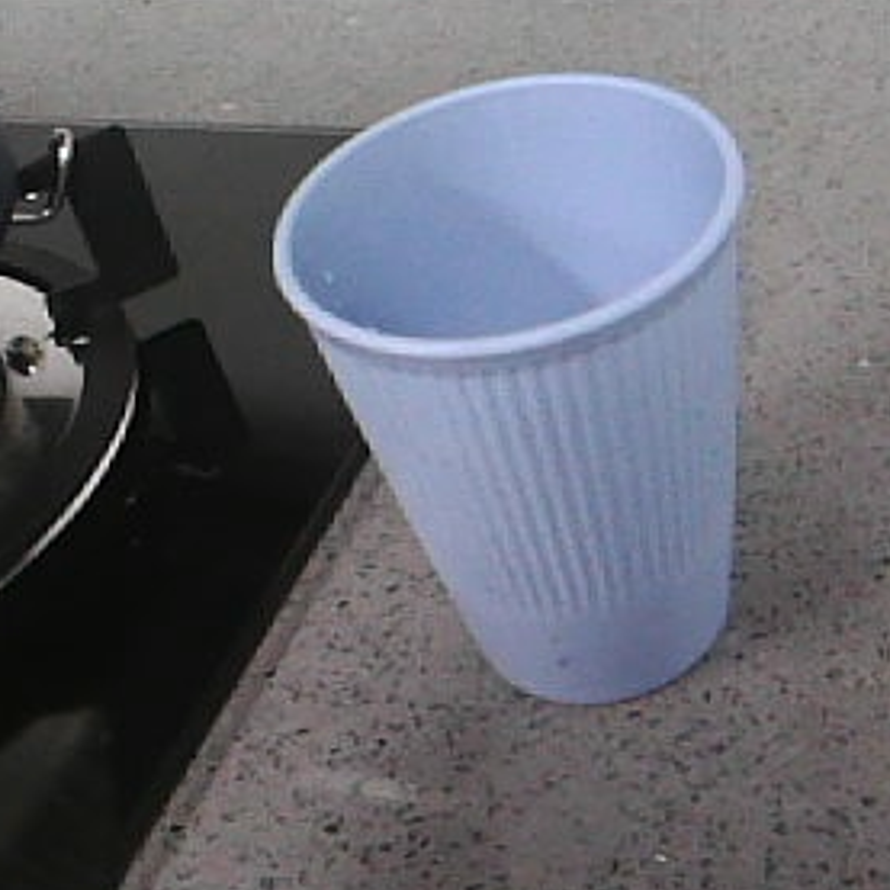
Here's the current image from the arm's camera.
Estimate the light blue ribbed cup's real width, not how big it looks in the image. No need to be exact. 7 cm
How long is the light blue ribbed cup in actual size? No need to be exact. 12 cm
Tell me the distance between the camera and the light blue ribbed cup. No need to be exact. 32 cm
